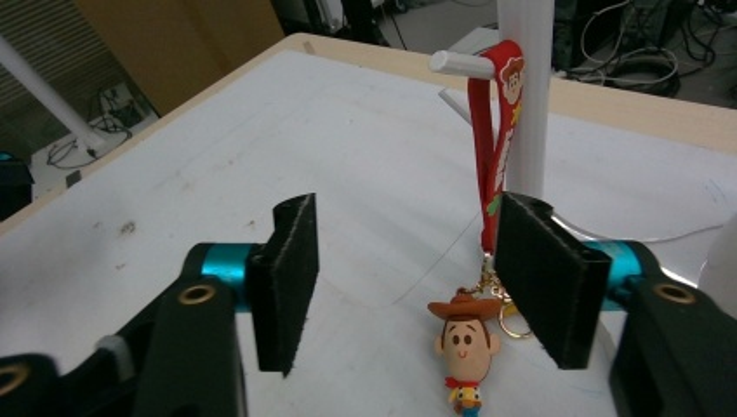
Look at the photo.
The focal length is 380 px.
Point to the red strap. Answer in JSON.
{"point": [499, 148]}
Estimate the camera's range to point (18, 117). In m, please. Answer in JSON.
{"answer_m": 2.14}
